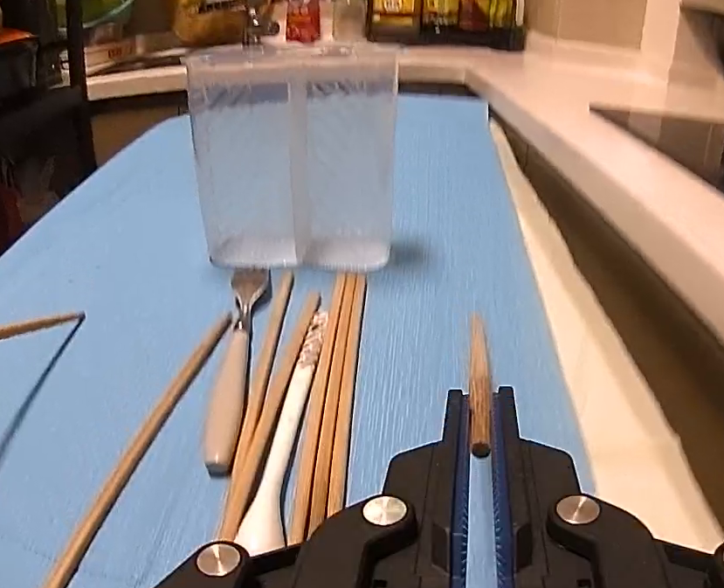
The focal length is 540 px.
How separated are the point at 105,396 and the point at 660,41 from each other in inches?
47.63

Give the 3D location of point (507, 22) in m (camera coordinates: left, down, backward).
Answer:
(-0.348, -0.702, -1.219)

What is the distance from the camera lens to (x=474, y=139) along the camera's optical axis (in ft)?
2.174

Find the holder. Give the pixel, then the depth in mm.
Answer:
(293,160), 363 mm

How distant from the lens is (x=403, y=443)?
9.67 inches

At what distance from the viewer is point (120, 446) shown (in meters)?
0.247

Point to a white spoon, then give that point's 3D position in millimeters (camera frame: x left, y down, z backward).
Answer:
(282, 455), at (38, 72, -234)

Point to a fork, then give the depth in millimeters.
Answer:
[235,368], 284 millimeters

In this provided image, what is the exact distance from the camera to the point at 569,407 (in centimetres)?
25.8

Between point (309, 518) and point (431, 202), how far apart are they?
347mm

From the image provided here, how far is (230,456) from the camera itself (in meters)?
0.236

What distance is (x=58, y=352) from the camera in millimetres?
311

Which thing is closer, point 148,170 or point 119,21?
point 148,170

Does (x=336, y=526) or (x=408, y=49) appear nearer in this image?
(x=336, y=526)

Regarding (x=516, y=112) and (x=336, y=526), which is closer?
(x=336, y=526)

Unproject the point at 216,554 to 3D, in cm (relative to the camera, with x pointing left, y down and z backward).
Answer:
(2.4, 3.9, -7.3)

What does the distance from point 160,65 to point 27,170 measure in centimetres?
51.5

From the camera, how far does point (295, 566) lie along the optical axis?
0.072m

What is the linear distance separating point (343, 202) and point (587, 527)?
1.073ft

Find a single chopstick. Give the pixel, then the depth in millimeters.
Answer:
[121, 481], 225 millimeters

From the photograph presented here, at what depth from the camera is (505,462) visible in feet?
0.302
